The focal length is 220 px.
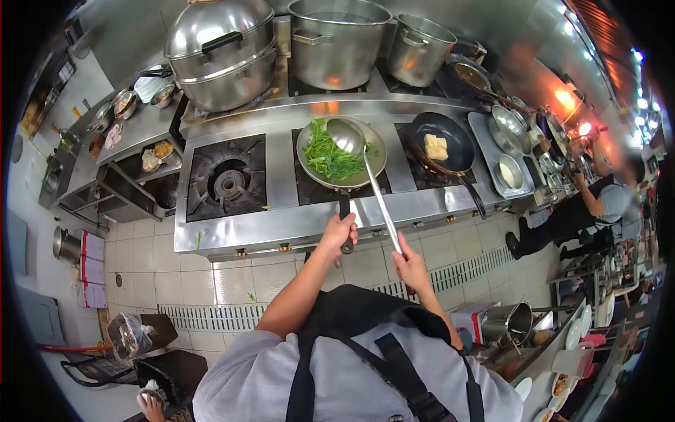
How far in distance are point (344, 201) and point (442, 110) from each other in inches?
30.89

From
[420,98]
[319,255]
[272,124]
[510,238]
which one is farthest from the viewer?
[510,238]

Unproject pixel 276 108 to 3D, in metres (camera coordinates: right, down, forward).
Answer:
(-0.255, -0.387, 0.753)

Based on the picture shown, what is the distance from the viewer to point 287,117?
78.2 cm

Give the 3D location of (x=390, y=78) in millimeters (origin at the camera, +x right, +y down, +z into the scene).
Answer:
(216, -574, 818)

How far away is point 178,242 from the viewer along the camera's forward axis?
0.572 meters

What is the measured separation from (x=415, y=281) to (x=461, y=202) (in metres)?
0.433

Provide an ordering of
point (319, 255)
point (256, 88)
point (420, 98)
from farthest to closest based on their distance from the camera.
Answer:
point (420, 98) → point (256, 88) → point (319, 255)

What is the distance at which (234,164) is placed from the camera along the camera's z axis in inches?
33.19

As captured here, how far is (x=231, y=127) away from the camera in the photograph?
72.8 centimetres

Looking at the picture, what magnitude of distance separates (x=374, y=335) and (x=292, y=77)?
91.9 centimetres

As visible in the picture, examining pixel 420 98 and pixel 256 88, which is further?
pixel 420 98

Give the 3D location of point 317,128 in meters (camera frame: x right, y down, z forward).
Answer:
(-0.082, -0.269, 0.695)

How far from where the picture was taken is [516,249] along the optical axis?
5.264 feet

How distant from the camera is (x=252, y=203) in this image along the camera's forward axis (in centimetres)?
64.4

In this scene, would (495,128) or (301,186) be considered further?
(495,128)

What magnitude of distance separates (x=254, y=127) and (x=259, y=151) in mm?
126

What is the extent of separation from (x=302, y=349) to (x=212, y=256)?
770 mm

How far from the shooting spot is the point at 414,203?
0.716 m

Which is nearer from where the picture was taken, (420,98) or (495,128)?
(495,128)

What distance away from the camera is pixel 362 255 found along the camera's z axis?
1.371m

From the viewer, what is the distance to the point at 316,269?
43.5 centimetres

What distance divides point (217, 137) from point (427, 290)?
2.913 ft
